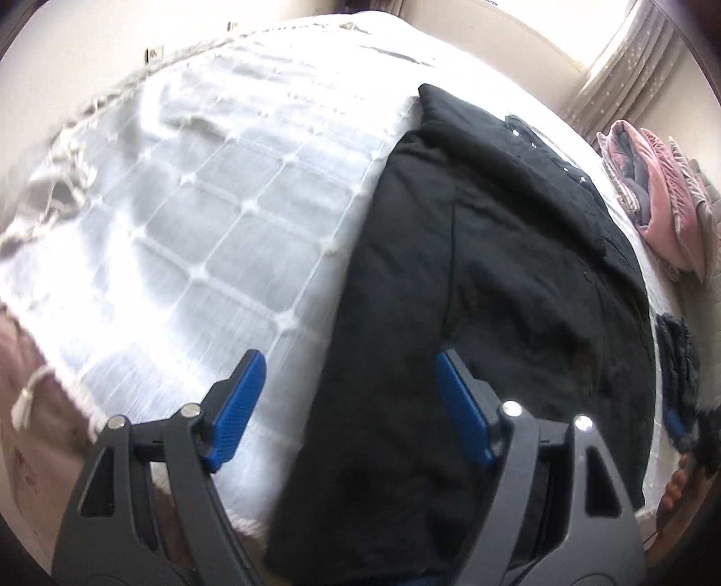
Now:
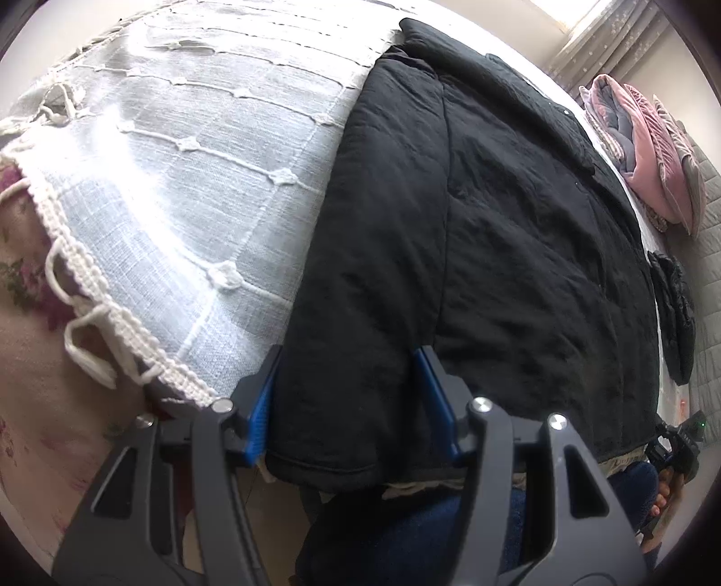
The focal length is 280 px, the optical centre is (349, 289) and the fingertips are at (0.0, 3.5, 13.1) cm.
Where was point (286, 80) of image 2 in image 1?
[294, 187]
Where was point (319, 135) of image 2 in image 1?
[322, 269]
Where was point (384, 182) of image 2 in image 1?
[381, 336]
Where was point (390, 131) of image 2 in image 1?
[391, 276]
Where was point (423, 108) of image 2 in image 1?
[430, 232]
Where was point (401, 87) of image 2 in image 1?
[411, 201]
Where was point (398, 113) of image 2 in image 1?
[403, 246]
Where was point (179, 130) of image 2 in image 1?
[188, 252]
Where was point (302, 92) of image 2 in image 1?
[309, 206]
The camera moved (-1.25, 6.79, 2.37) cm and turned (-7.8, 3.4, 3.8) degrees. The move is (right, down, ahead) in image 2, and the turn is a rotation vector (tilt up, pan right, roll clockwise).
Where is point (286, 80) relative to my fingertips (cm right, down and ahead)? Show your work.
Match in image 1: (294, 187)
Lens distortion: too large to triangulate
Estimated depth ≈ 19.1 cm
Right of the camera ≈ -5.5 cm
Down from the camera ≈ -18.4 cm
From the fingertips = (right, down, depth) - fingertips = (-5.5, -18.4, 19.1) - (0.0, 3.5, 13.1) = (-5.5, -21.9, 6.0) cm
Would the fingertips close on that exact spot? no
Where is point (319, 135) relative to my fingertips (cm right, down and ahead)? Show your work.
Match in image 1: (322, 269)
Lens distortion: too large to triangulate
Estimated depth ≈ 17.5 cm
Right of the camera ≈ -2.1 cm
Down from the camera ≈ -10.8 cm
From the fingertips = (right, down, depth) - fingertips = (-2.1, -10.8, 17.5) - (0.0, 3.5, 13.1) = (-2.1, -14.3, 4.4) cm
Would the fingertips close on that exact spot? no
